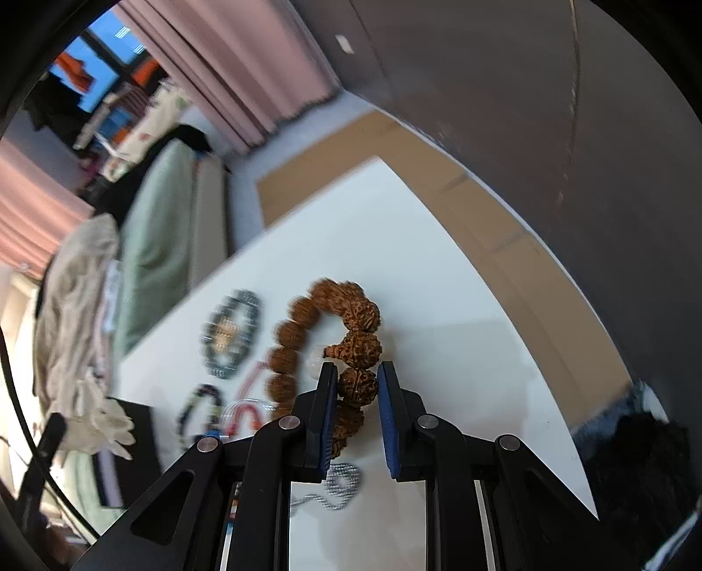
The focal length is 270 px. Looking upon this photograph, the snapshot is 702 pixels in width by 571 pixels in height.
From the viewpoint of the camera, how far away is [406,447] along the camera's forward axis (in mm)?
68

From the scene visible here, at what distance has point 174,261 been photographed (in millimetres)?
561

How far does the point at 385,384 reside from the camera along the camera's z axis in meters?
0.099

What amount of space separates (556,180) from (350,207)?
0.461m

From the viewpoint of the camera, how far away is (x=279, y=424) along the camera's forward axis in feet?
0.235

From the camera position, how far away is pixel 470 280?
0.142 metres

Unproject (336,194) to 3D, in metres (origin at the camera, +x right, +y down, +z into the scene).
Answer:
(-0.015, -0.089, 0.211)

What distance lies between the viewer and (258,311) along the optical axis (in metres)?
0.198

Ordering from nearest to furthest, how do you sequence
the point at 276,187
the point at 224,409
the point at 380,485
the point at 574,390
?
the point at 380,485, the point at 224,409, the point at 574,390, the point at 276,187

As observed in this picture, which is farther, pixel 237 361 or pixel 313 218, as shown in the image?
pixel 313 218

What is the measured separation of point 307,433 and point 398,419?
0.092ft

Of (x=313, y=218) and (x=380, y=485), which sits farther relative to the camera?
(x=313, y=218)

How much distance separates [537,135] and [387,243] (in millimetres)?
453

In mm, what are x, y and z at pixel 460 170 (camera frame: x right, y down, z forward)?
(323, -402, 713)

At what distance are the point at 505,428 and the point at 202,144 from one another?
1.424m

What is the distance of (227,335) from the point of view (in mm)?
200

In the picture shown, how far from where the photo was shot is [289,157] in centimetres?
112.6
